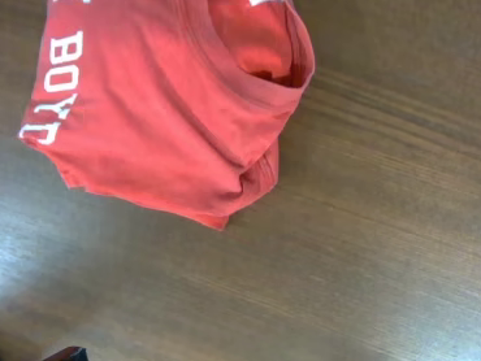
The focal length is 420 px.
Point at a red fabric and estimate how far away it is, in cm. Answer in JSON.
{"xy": [182, 79], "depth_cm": 30.2}
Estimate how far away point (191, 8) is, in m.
0.29
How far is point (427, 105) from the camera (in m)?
0.35
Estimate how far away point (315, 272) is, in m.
0.37
